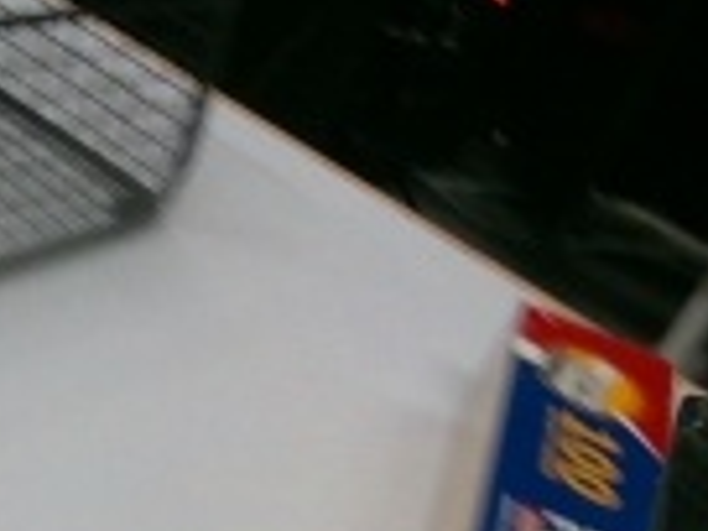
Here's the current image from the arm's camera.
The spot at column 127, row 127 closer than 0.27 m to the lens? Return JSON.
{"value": false}

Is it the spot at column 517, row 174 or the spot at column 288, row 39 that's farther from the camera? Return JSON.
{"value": "spot at column 517, row 174"}

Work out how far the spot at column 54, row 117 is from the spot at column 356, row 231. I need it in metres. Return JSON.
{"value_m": 0.146}

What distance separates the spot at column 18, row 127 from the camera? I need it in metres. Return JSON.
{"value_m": 0.496}

